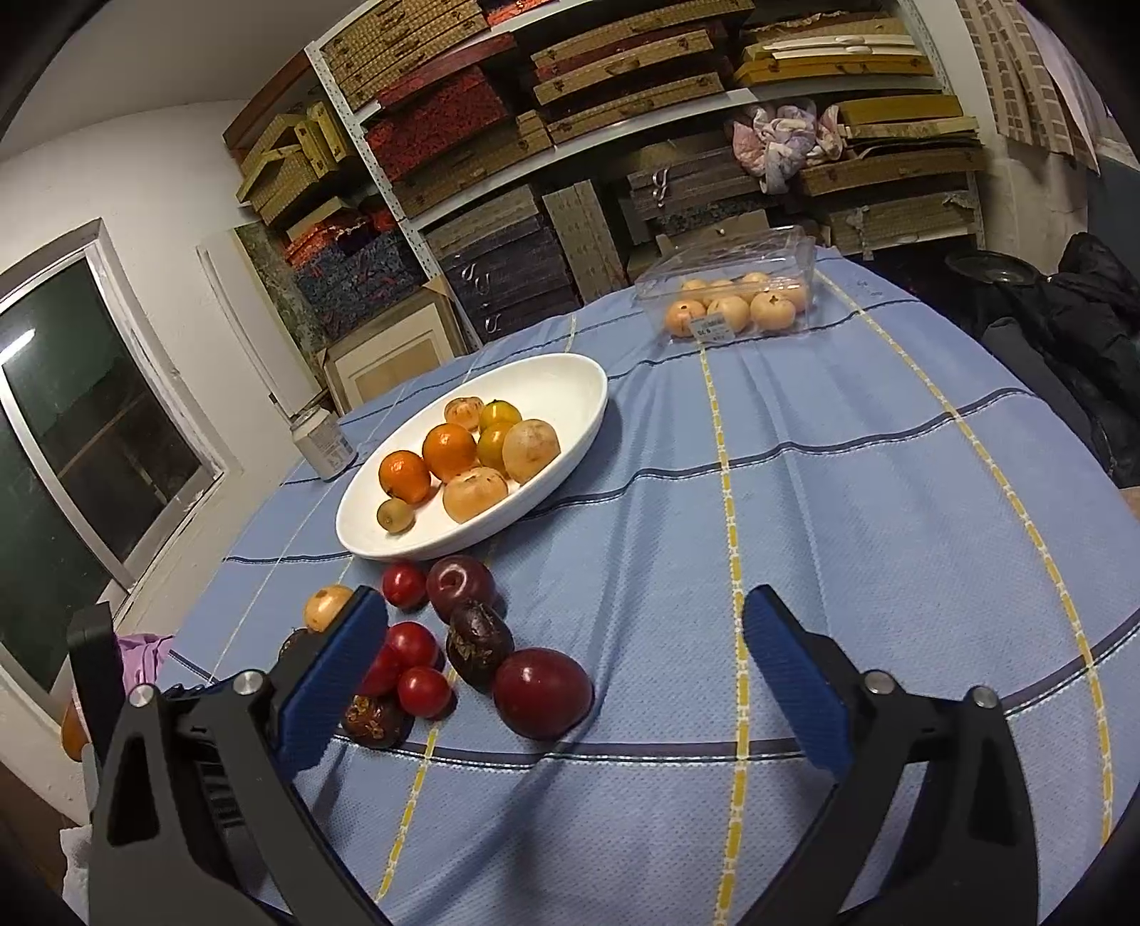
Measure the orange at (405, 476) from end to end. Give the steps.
Actual span ≈ 4.2 cm
Edge pixels: (405, 450), (405, 501)
Span in pixels = 501 - 450 = 51 px
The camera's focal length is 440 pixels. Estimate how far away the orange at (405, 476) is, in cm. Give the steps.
Depth = focal length * actual span / span in pixels = 440 * 4.2 / 51 = 36.2 cm
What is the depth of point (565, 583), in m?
0.24
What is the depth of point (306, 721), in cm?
6.4
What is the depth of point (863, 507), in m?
0.18
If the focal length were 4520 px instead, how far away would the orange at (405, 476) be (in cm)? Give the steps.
Depth = focal length * actual span / span in pixels = 4520 * 4.2 / 51 = 372.2 cm
